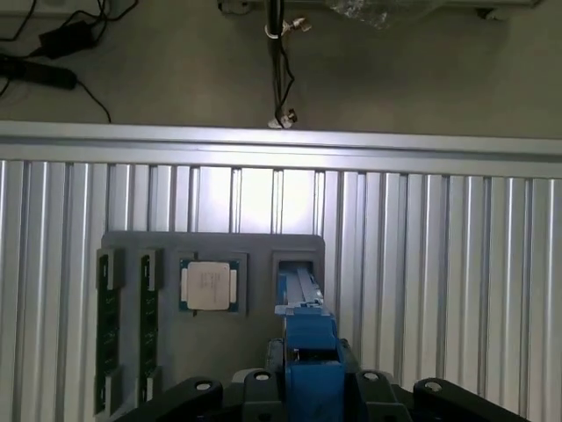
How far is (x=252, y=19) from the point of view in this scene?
1172 mm

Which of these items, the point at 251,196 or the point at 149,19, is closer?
the point at 251,196

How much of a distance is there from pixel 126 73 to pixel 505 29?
1.319m

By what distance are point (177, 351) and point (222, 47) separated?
3.626 feet

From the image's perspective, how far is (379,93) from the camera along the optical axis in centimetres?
116.9

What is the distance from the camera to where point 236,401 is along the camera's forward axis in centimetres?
9.2

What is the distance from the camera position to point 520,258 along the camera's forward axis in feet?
1.069

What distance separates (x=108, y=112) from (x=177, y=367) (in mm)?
1084

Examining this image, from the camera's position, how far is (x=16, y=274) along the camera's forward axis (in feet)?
1.059

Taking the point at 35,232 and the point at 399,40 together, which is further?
the point at 399,40

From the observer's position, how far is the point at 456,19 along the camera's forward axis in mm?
1190

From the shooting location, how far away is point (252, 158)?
1.069 feet

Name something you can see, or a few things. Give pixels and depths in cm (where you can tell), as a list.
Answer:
- disk (303, 289)
- grey tray (263, 250): 31.8 cm

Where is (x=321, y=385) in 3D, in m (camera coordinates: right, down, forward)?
(0.012, 0.051, 0.102)

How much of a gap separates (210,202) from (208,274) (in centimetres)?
6.7

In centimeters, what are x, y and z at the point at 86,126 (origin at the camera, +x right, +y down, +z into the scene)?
(-18.4, -8.4, 32.5)

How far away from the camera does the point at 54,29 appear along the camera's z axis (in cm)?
115.0

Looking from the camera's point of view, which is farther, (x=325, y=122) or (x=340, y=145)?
(x=325, y=122)
